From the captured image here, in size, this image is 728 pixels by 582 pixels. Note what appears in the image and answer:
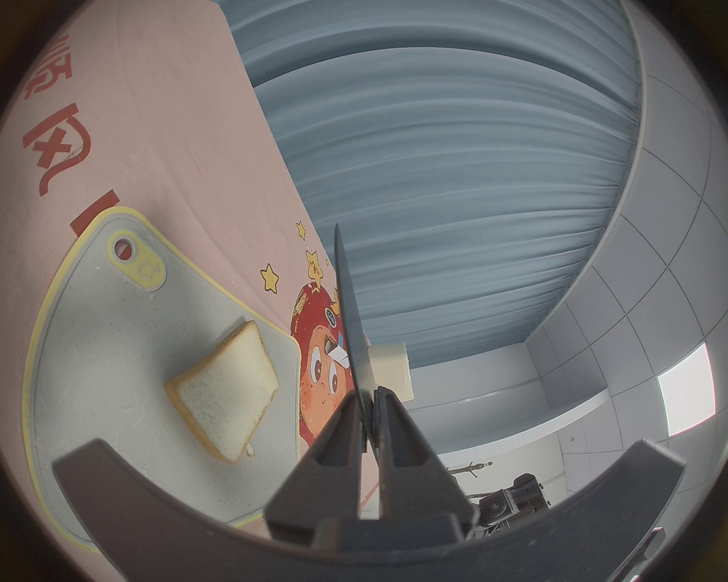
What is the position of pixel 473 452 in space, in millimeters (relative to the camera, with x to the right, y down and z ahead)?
(871, 1287, 1165)

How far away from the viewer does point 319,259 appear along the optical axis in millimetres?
443

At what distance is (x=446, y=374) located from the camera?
253.9cm

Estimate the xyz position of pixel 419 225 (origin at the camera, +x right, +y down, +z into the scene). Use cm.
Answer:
(29.6, -34.0, 98.3)

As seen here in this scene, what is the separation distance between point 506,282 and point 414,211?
1050 millimetres

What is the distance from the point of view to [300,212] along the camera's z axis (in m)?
0.370

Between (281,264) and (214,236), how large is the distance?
0.125m

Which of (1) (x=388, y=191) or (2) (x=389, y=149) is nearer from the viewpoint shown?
(2) (x=389, y=149)

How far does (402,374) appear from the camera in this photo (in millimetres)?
663

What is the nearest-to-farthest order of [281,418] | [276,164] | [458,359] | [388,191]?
[281,418], [276,164], [388,191], [458,359]

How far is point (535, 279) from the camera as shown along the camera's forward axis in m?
1.364

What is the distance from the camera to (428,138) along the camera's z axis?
2.222 ft

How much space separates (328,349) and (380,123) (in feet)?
2.694

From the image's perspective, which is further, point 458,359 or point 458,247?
point 458,359

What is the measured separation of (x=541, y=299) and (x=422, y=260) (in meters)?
1.558

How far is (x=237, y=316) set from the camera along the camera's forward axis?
16.9 centimetres

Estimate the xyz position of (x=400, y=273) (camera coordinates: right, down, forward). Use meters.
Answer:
(0.235, -0.110, 1.241)

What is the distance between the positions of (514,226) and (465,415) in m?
2.394

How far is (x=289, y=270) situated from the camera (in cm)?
29.9

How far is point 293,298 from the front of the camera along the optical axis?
0.296 m

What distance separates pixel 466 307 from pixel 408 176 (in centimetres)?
124.1

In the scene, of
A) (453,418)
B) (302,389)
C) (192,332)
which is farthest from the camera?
(453,418)

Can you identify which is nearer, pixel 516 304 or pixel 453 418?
pixel 516 304
